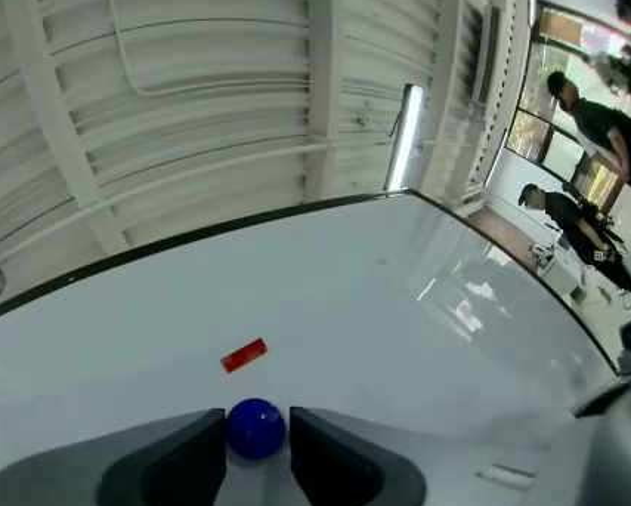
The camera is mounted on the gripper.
Depth comparison between the point at x=260, y=267 and the red magnet: which is farther?
the point at x=260, y=267
